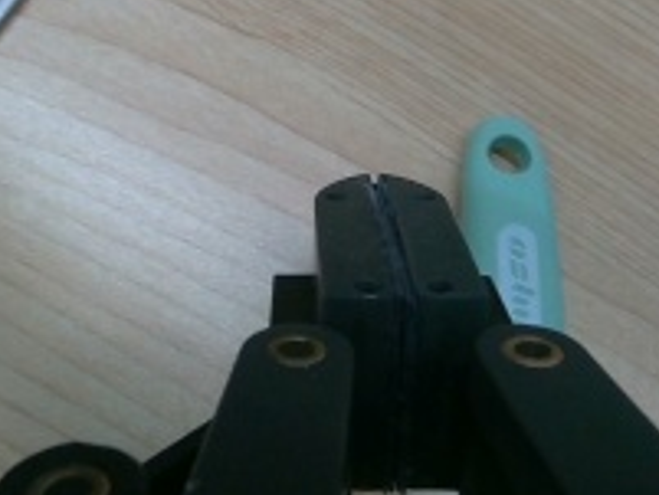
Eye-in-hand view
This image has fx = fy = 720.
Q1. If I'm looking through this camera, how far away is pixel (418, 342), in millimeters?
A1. 78 mm

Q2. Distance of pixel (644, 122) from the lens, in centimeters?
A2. 14 cm

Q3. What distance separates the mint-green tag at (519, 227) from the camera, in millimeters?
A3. 124 mm

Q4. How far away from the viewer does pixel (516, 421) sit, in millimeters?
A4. 63 mm

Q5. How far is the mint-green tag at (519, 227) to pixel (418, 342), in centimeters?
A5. 5 cm

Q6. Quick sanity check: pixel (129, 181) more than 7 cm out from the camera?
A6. yes

